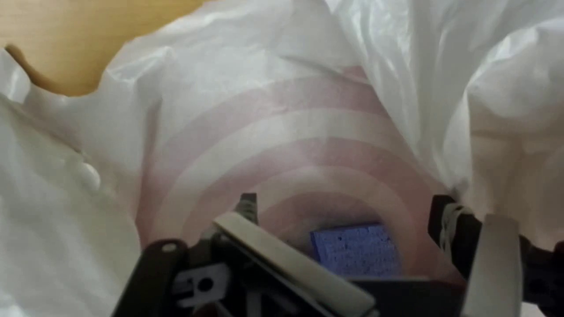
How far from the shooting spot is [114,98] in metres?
0.202

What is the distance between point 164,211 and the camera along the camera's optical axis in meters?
0.236

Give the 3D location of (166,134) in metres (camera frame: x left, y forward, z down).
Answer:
(0.078, 0.215, -0.017)

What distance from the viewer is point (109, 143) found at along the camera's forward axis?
210mm

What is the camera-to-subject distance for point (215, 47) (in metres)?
0.196

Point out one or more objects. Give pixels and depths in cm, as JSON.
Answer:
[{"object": "blue block", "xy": [356, 251], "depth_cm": 23.8}, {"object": "plastic bag", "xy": [282, 44], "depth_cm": 20.0}]

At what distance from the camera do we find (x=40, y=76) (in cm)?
20.0

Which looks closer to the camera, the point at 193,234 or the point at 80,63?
the point at 80,63

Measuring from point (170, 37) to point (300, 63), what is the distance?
8.0 cm

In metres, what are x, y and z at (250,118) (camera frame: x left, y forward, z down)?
(0.022, 0.218, -0.028)

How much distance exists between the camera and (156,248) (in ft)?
0.332

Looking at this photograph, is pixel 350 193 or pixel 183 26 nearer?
pixel 183 26

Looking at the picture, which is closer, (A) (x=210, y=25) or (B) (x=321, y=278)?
(B) (x=321, y=278)

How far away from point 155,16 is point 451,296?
8.06 inches

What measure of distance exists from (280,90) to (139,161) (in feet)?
0.346

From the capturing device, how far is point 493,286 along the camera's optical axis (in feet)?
0.274

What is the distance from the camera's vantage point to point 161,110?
0.209 metres

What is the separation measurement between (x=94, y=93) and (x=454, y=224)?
0.695ft
